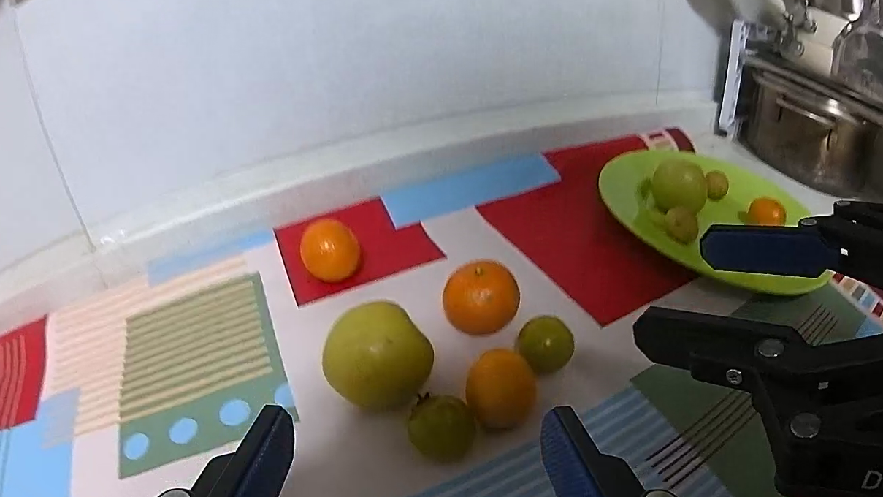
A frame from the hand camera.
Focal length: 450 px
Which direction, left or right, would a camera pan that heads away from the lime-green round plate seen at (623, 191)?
left

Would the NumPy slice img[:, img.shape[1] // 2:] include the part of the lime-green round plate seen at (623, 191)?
yes

